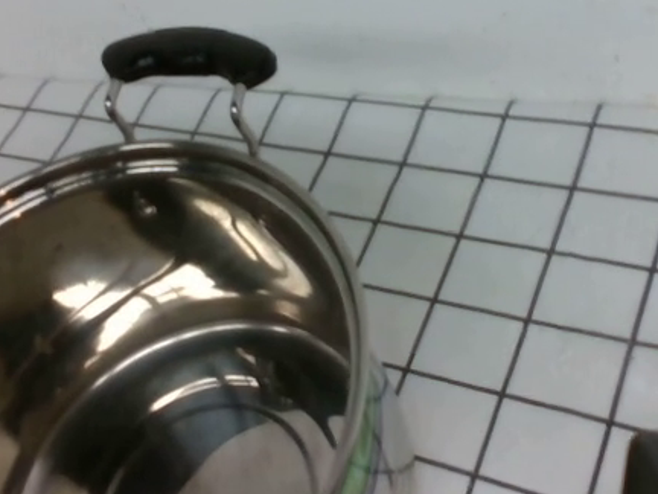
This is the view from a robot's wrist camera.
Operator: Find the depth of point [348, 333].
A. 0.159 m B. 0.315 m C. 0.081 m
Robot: B. 0.315 m
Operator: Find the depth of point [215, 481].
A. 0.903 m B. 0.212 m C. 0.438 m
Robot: C. 0.438 m
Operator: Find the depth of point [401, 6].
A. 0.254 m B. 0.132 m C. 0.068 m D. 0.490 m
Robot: D. 0.490 m
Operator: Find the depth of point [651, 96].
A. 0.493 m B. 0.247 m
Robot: A. 0.493 m
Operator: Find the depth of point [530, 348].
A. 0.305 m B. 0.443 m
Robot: B. 0.443 m
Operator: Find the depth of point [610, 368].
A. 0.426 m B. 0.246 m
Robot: A. 0.426 m
